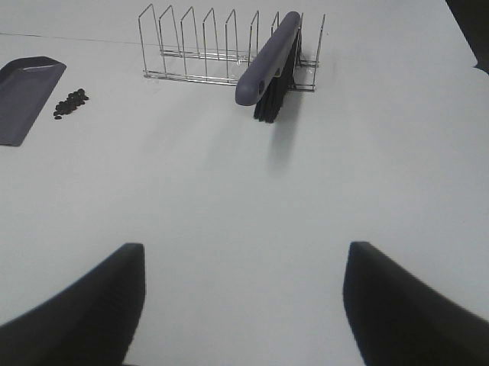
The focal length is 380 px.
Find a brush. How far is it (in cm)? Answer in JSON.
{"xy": [267, 65], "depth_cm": 45.8}
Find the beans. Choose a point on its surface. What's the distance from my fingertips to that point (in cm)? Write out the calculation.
Where the fingertips would meet: pixel (245, 268), depth: about 12.0 cm
Beans: pixel (69, 104), depth: about 59.8 cm
Ahead = object depth - fingertip depth = 59.8 - 12.0 = 47.8 cm
Right of the fingertips: about -27.2 cm
Down from the fingertips: about -13.3 cm
Straight-line distance = sqrt(ahead^2 + right^2 + down^2) = sqrt(47.8^2 + (-27.2)^2 + (-13.3)^2) = 56.6 cm
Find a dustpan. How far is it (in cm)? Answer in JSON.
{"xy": [27, 94], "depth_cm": 61.3}
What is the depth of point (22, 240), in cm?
42.6
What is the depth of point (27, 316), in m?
0.076
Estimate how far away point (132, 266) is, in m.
0.105
